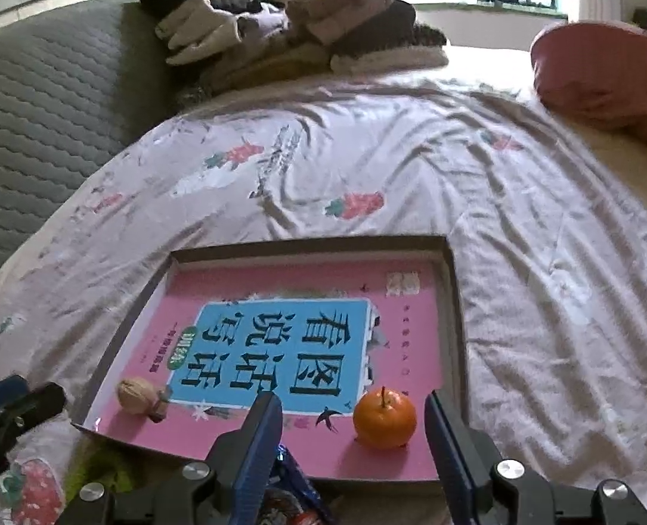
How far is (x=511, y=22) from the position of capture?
1.997m

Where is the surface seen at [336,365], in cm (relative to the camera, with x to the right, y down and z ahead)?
(0.9, 7.8, 26.9)

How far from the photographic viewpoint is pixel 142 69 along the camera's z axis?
1060 mm

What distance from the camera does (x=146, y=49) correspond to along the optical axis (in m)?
1.070

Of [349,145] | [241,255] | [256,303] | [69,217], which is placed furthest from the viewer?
[69,217]

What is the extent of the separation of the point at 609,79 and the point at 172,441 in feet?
2.871

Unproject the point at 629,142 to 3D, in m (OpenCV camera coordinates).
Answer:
(0.571, -0.255, 0.491)

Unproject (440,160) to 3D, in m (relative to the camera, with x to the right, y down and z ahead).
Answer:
(0.162, -0.149, 0.488)

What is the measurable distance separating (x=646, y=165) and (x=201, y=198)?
2.425 feet

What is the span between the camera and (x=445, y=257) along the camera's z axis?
321 mm

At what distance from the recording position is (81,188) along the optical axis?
0.775 m

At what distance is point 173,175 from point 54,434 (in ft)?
1.605

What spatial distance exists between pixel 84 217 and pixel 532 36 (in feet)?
9.541

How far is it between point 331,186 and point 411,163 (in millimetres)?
118

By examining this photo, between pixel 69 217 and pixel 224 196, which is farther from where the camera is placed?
pixel 69 217

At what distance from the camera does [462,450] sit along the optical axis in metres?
0.077

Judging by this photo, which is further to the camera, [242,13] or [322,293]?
[242,13]

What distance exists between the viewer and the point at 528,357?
0.236 m

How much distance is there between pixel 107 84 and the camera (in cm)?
92.6

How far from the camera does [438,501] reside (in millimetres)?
175

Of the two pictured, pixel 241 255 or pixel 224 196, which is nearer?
pixel 241 255

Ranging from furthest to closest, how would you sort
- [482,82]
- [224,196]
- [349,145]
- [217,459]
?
[482,82] → [349,145] → [224,196] → [217,459]

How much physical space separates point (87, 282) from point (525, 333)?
52.5 centimetres
